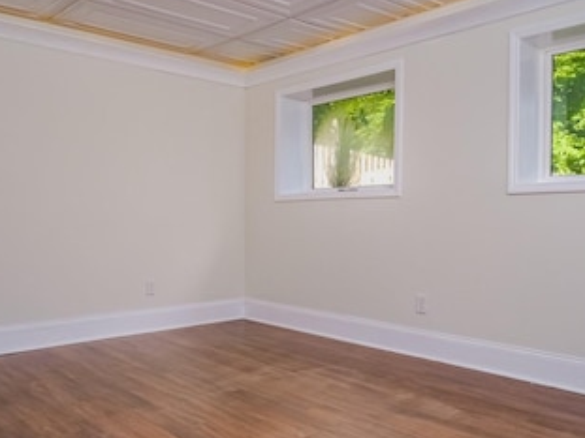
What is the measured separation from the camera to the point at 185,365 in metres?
3.39

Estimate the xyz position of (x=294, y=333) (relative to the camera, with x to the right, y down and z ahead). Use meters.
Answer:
(-0.01, 0.99, 4.48)

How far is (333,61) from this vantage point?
4364 millimetres

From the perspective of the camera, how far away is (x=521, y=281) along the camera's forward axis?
131 inches

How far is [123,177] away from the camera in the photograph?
422 centimetres

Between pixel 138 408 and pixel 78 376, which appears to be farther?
pixel 78 376

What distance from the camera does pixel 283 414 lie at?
8.58 feet

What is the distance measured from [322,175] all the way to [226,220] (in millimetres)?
1030

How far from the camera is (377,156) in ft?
14.3

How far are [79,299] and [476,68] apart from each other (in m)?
3.37

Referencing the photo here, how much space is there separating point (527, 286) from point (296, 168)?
2.35m

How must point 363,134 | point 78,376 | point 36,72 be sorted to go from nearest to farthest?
point 78,376 < point 36,72 < point 363,134

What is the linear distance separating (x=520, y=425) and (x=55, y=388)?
2459 mm

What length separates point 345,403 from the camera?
9.20 feet

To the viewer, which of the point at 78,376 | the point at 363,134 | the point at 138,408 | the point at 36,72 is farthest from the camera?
the point at 363,134

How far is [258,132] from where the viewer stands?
198 inches

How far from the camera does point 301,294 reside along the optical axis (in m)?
4.60

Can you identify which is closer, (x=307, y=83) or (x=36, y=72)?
(x=36, y=72)

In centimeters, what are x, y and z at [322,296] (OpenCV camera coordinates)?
(23, 65, 443)

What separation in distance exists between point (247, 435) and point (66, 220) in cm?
240

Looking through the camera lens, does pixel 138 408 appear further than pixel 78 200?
No

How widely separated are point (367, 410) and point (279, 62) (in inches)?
128

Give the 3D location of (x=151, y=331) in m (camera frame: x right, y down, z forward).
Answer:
(-1.23, 0.97, 4.33)
